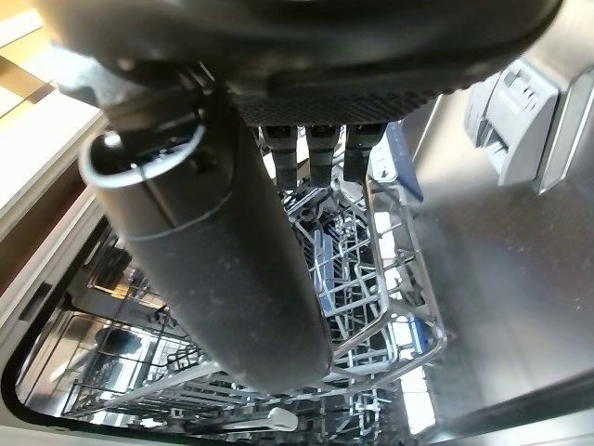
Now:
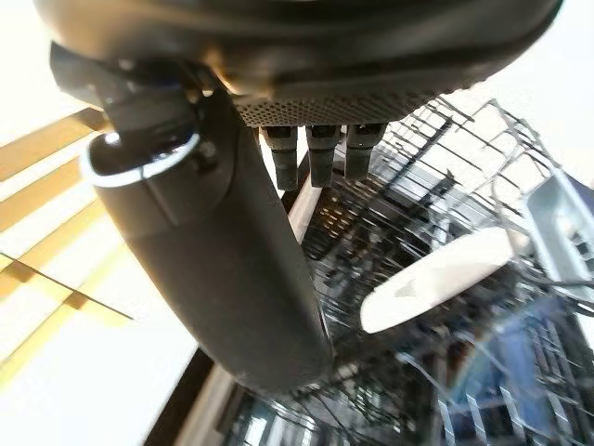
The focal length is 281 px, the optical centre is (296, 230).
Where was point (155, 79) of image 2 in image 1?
on the gripper
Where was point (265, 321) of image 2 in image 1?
on the gripper
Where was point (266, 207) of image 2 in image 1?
on the gripper
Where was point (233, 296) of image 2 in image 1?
on the gripper
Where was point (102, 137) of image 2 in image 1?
on the gripper
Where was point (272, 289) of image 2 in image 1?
on the gripper
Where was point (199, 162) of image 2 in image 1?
on the gripper
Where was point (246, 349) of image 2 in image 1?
on the gripper
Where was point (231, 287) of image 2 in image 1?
on the gripper
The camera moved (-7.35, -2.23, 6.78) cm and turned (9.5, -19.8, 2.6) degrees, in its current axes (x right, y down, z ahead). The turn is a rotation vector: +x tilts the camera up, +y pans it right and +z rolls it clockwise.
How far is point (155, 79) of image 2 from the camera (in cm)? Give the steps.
In image 1: it moves with the camera, so can't triangulate
Estimated depth ≈ 4.7 cm
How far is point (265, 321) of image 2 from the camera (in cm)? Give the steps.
In image 1: it moves with the camera, so can't triangulate
Estimated depth ≈ 7.1 cm
